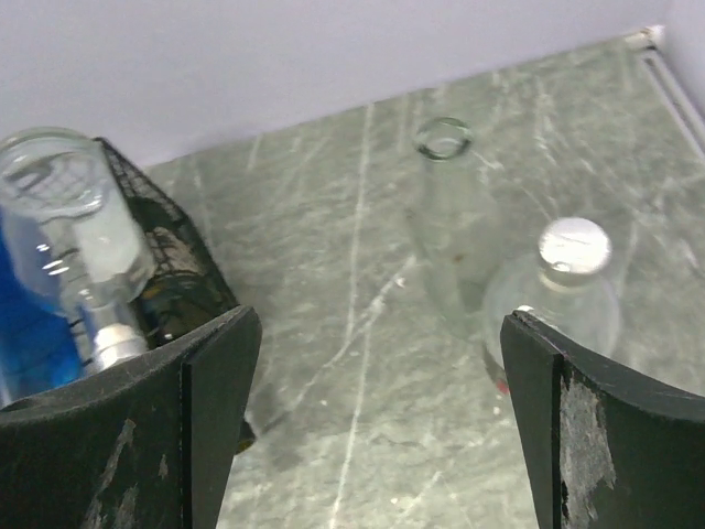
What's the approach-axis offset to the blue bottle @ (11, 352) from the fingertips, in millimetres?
It's 86mm.

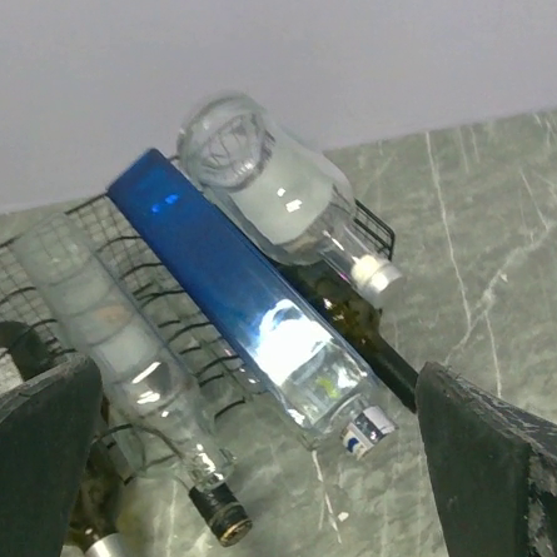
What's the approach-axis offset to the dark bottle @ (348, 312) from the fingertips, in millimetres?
It's 228mm.

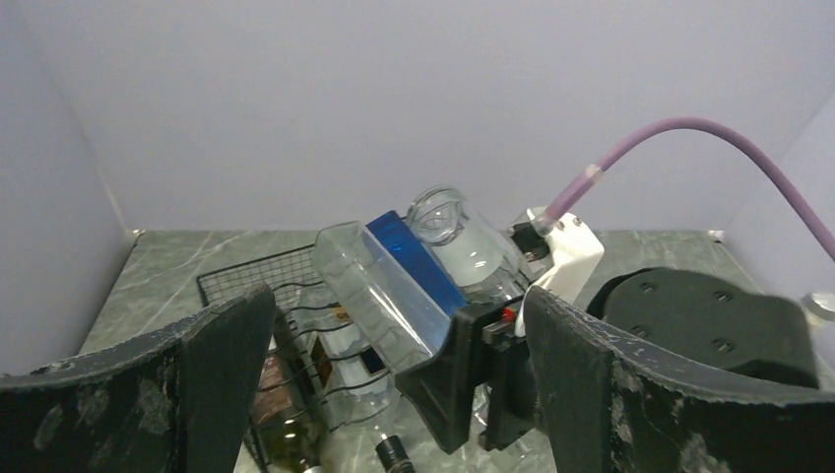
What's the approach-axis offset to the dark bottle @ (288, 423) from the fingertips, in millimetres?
It's 53mm.

